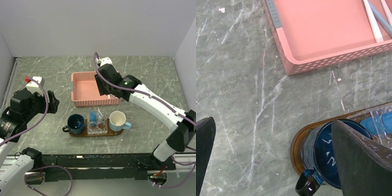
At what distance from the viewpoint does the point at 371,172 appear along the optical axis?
8.5cm

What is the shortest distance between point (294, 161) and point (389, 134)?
5.84 inches

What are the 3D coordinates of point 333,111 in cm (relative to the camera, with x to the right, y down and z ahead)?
(7.2, 2.5, 42.6)

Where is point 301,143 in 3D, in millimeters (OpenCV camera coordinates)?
(12, 71, 361)

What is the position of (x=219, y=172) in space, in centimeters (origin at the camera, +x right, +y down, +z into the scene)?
(-12.0, 12.0, 36.0)

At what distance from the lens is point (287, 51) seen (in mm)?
342

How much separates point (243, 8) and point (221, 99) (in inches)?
7.24

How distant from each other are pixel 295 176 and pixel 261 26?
0.282 m

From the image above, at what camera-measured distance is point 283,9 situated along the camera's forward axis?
45.0cm

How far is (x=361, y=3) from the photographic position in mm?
492

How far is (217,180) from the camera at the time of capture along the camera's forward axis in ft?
1.170

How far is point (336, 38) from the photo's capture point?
18.13 inches

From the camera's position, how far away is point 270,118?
0.398 metres

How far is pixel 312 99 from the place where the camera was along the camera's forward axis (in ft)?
1.386

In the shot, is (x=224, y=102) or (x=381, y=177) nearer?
(x=381, y=177)

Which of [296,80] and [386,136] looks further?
[296,80]

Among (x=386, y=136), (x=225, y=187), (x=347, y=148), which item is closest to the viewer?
(x=347, y=148)

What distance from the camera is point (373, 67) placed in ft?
1.532

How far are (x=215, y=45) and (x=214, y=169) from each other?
216mm

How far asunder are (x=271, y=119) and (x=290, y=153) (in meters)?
0.066

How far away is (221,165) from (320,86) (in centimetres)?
22.4

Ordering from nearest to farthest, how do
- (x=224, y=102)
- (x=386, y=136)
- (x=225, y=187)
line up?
(x=386, y=136) → (x=225, y=187) → (x=224, y=102)
